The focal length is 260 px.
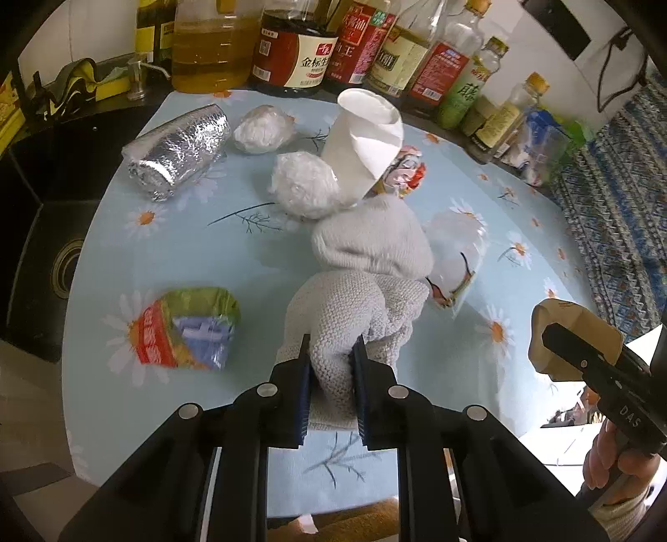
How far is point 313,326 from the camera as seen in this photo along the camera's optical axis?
0.105 metres

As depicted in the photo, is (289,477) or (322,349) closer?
(322,349)

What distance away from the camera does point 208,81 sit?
0.727 feet

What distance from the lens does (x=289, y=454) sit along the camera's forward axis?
133mm

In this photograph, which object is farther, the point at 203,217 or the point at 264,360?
the point at 203,217

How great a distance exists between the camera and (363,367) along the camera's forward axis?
93 millimetres

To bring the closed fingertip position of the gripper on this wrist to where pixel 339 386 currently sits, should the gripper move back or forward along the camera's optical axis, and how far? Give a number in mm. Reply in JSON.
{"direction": "back", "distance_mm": 33}

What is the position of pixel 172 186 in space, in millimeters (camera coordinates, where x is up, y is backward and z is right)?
(65, -146, -114)

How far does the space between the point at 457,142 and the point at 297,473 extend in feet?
1.583

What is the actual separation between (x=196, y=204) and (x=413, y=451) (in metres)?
0.208

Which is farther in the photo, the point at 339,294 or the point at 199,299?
the point at 199,299

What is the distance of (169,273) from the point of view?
15.2 cm

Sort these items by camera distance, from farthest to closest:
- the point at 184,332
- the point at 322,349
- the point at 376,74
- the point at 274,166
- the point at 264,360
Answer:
1. the point at 376,74
2. the point at 274,166
3. the point at 264,360
4. the point at 184,332
5. the point at 322,349

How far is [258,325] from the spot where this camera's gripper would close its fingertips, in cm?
5.8

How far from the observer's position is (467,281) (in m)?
0.188

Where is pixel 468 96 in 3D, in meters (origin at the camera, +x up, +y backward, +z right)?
(0.296, -0.297, 0.216)

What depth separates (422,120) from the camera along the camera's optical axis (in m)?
0.352

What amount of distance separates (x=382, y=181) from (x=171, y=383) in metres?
0.217

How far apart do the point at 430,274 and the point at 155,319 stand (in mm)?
196

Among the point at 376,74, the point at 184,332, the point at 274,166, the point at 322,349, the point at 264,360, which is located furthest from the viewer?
the point at 376,74

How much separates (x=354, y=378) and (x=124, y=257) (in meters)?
0.178

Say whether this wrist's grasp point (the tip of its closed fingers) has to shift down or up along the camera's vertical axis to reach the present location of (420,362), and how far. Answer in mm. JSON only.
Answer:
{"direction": "down", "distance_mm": 30}

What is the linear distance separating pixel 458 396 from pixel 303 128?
0.307 m

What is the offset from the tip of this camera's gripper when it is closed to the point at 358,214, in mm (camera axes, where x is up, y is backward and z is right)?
(69, -4, 13)

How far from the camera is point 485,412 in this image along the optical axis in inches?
2.44

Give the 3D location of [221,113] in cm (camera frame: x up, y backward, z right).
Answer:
(12.8, -15.4, -8.7)

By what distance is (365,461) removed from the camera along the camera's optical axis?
0.473ft
